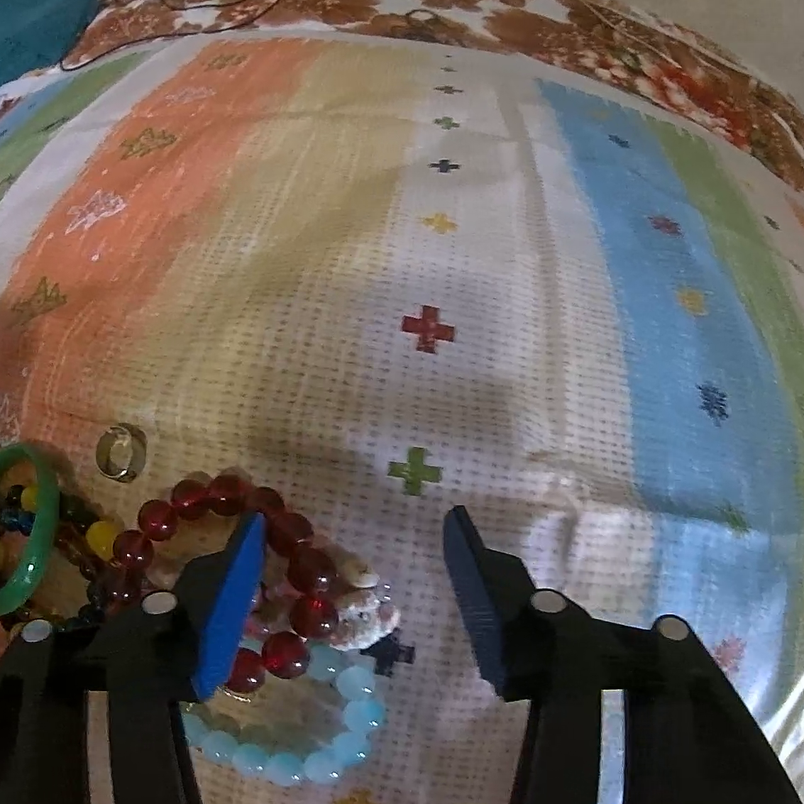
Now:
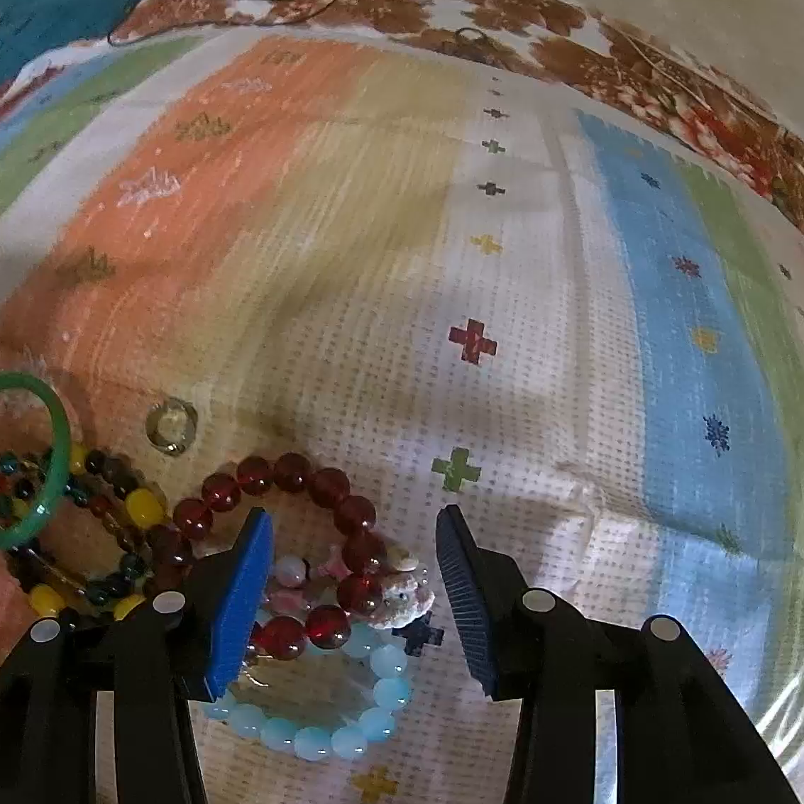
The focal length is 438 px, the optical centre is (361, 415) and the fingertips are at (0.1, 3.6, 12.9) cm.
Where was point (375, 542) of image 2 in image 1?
[323, 560]
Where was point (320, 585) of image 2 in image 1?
[276, 608]
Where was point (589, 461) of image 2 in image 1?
[568, 447]
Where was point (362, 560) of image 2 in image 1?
[312, 580]
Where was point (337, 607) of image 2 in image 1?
[292, 632]
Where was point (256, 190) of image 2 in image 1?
[199, 198]
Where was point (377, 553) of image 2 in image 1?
[327, 571]
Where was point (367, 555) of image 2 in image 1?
[316, 575]
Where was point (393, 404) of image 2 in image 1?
[341, 407]
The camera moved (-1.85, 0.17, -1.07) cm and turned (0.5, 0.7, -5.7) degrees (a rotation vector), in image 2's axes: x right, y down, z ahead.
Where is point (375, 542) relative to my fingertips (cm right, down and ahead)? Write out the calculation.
Match in image 1: (323, 560)
Lens distortion: small
Corrected for the turn = (323, 560) rotated by (-0.5, -0.7, 5.7) degrees = (303, 560)
Parallax in x = 303 - 375 = -72 px
Pixels from centre = 303 - 361 = -58 px
Depth = (focal length * move right - pixels from centre * move ahead) / parallax = (438 * (-1.85) - (-58) * (-1.07)) / (-72) = (-810.3 - 62.06) / (-72) = -872.36 / (-72) = 12.1 cm
Right of the camera = (x - centre x) * depth / focal length = (375 - 361) * 12.1 / 438 = 0.4 cm
Down from the camera = (y - centre y) * depth / focal length = (542 - 415) * 12.1 / 438 = 3.5 cm
From the fingertips = (right, down, depth) - fingertips = (0.4, 3.5, 12.1) - (0.1, 3.6, 12.9) = (0.3, -0.1, -0.8) cm
Would the fingertips close on that exact spot? yes
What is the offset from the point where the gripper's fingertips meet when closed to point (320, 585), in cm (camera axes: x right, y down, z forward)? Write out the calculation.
Match in image 1: (276, 608)
Lens distortion: large, but it mostly cancels out here
Corrected for the turn = (276, 608) rotated by (-0.5, -0.7, 5.7) degrees = (251, 603)
Parallax in x = 251 - 320 = -69 px
Pixels from centre = 251 - 361 = -110 px
Depth = (focal length * move right - pixels from centre * move ahead) / parallax = (438 * (-1.85) - (-110) * (-1.07)) / (-69) = (-810.3 - 117.7) / (-69) = -928 / (-69) = 13.4 cm
Right of the camera ~ -1.3 cm
Down from the camera ~ 5.5 cm
From the fingertips = (right, down, depth) - fingertips = (-1.3, 5.5, 13.4) - (0.1, 3.6, 12.9) = (-1.4, 1.9, 0.5) cm
Would the fingertips close on that exact spot? no
